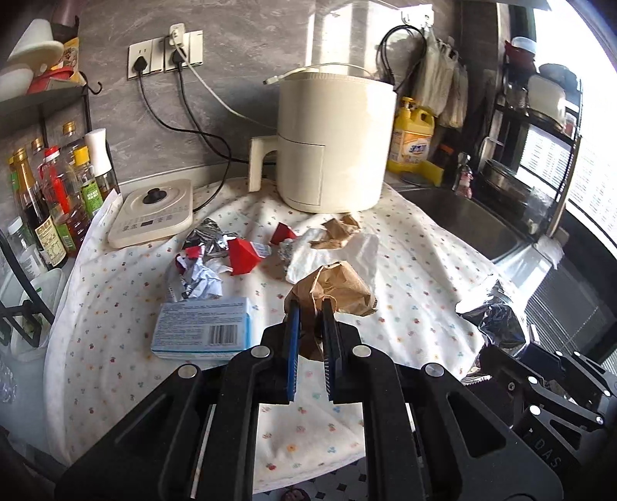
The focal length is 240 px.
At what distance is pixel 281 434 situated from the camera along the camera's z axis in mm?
152

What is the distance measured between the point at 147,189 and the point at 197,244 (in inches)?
11.04

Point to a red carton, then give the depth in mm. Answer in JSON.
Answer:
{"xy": [242, 256], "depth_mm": 293}

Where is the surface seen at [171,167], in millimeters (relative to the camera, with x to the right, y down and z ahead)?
(-331, -191, 482)

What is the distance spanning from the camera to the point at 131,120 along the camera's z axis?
370 mm

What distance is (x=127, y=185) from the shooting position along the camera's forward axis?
44.4 centimetres

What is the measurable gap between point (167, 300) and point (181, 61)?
478 mm

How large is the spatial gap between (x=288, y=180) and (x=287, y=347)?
1.209ft

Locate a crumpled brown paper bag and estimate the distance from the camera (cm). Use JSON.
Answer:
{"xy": [335, 287], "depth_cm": 12.7}

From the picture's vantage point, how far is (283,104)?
354mm

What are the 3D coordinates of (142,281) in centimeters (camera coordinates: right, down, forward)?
(-23.5, 4.9, 27.5)

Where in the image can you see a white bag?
[339,254]

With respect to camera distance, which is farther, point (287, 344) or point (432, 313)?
point (432, 313)

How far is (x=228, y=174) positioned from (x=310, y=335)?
520 mm

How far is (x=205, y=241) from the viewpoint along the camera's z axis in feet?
1.081

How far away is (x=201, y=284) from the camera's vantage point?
242mm

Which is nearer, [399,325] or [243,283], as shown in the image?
[399,325]

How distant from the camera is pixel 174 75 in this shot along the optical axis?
35.5 centimetres

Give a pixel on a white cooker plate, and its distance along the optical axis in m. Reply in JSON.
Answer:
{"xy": [152, 212], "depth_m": 0.373}

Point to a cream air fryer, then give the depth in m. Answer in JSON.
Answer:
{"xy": [331, 143], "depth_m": 0.350}

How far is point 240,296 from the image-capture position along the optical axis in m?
0.269

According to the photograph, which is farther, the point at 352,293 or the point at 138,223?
the point at 138,223
